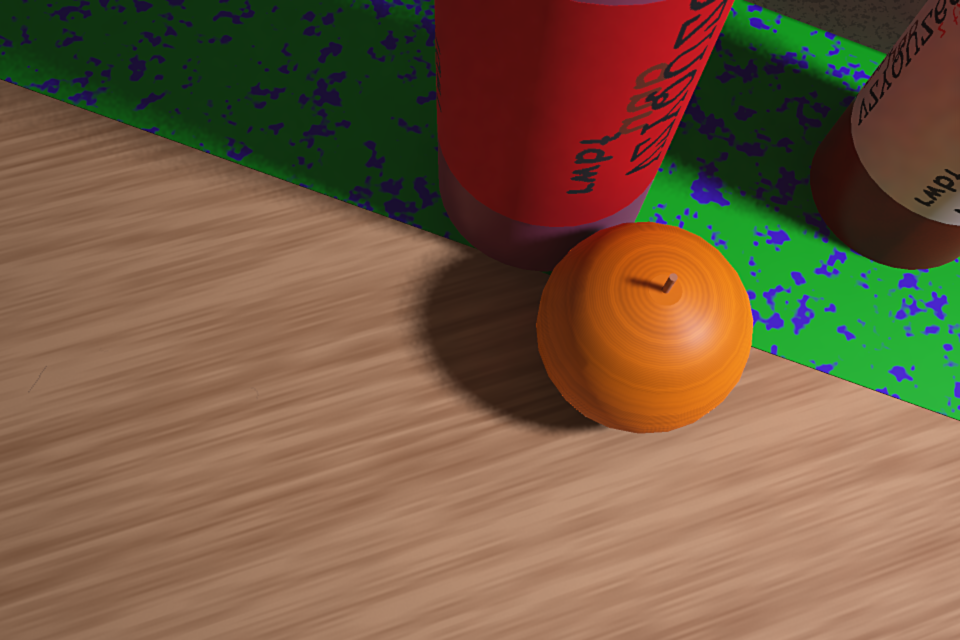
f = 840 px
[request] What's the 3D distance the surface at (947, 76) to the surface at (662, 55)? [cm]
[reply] Roughly 11.1 cm
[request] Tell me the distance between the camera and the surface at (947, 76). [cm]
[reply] Roughly 26.7 cm
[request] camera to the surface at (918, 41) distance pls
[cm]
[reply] Roughly 28.0 cm
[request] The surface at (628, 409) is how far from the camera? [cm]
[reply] Roughly 27.5 cm
